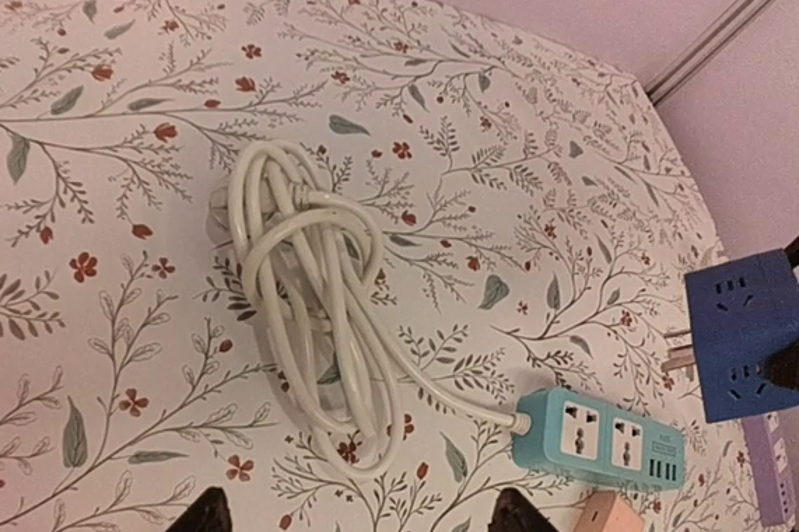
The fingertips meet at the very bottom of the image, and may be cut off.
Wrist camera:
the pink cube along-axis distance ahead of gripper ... 95mm.
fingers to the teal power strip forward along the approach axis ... 137mm.
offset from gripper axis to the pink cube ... 160mm to the right, 171mm down.
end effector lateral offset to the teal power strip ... 139mm to the right.
